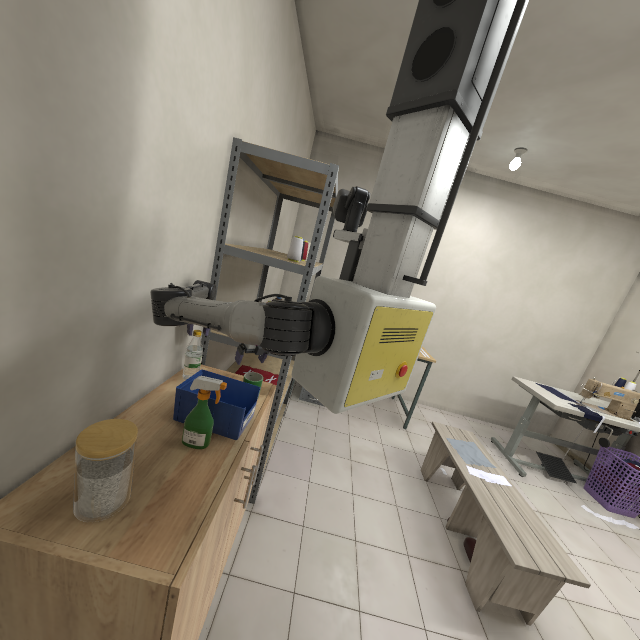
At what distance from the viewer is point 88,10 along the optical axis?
1.541ft

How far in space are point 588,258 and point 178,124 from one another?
3808 millimetres

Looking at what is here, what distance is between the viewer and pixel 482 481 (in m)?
1.566

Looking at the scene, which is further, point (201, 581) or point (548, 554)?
point (548, 554)

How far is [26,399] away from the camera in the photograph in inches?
21.40

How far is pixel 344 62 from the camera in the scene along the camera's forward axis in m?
1.648

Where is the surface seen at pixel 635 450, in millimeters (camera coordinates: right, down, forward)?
(2899, 1199, 2421)

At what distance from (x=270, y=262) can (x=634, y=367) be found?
12.065ft

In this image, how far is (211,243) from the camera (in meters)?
1.143

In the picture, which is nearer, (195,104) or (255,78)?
(195,104)

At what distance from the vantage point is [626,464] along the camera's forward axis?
2.172m

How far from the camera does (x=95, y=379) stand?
70.9cm

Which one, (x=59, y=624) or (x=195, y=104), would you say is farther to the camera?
(x=195, y=104)

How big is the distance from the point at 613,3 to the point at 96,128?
1.808 meters

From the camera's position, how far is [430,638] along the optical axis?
3.737 feet

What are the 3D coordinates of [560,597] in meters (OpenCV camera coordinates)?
(1.323, 1.527, 1.450)

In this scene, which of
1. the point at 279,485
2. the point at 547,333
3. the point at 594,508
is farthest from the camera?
the point at 547,333

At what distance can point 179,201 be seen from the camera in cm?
85.7

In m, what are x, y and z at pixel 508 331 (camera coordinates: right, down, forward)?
(2.145, 0.131, 2.999)

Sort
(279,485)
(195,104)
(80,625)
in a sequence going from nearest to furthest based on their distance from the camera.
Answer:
(80,625), (195,104), (279,485)

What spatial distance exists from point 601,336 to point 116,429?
14.118ft

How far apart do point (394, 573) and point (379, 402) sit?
5.754ft

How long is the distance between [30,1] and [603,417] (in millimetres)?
3524
